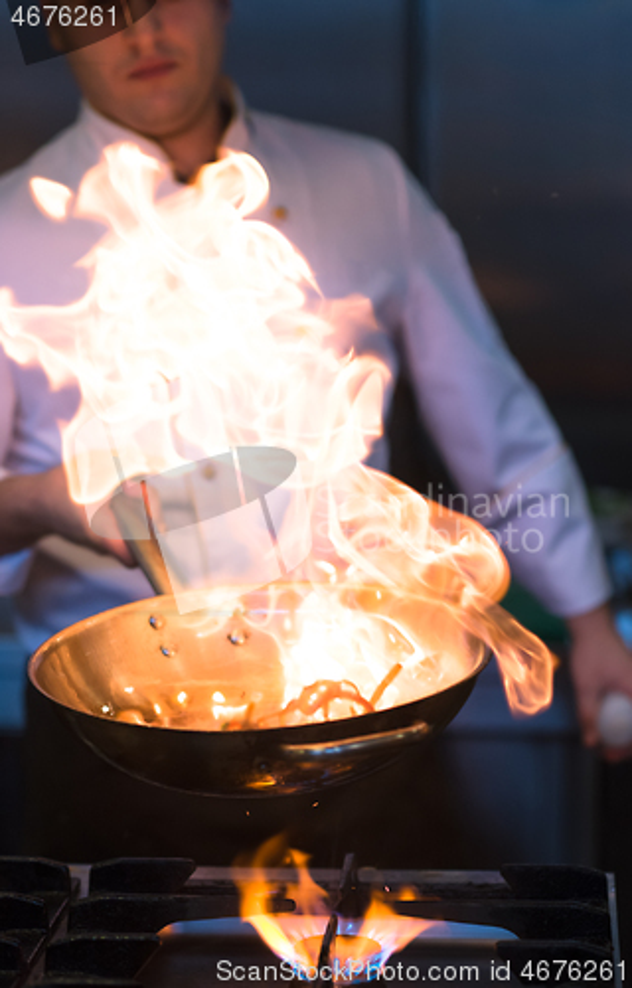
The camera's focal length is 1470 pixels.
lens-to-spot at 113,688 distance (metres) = 1.2
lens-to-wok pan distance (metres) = 1.0
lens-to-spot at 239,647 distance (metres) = 1.2
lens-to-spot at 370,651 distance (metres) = 1.3
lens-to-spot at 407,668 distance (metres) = 1.2
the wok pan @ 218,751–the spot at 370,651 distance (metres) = 0.3
